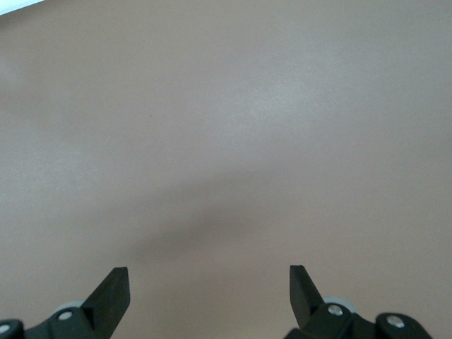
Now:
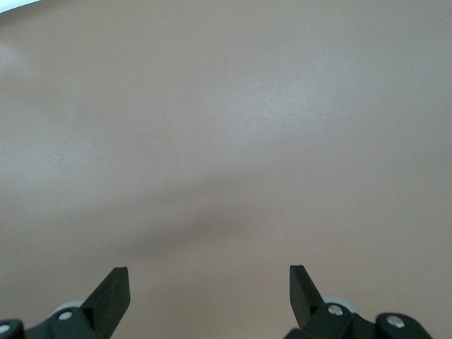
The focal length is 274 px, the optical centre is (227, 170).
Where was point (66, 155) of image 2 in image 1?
[55, 162]
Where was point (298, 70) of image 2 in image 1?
[283, 68]
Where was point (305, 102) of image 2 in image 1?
[291, 100]
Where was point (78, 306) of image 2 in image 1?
on the gripper
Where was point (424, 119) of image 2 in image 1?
[412, 111]
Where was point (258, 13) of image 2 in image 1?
[239, 11]
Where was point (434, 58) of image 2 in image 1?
[419, 50]
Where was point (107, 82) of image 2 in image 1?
[92, 87]
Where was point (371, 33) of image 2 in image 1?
[354, 27]
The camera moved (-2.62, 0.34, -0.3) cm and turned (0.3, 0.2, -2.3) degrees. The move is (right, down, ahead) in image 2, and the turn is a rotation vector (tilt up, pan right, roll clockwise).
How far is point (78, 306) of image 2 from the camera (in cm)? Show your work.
In image 1: it moves with the camera, so can't triangulate
Depth by eye ≈ 11.4 cm
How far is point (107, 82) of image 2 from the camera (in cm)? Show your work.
In image 1: (92, 87)
Lens distortion: small
Corrected for the turn = (92, 87) rotated by (-0.3, -0.2, 2.3) degrees = (94, 83)
Parallax in x = 94 − 107 = -13 px
Pixels from centre = 94 − 227 = -133 px
Depth = (focal length × move right − pixels from centre × move ahead) / parallax = (274 × (-2.62) − (-133) × (-0.3)) / (-13) = (-717.88 − 39.9) / (-13) = -757.78 / (-13) = 58.3 cm
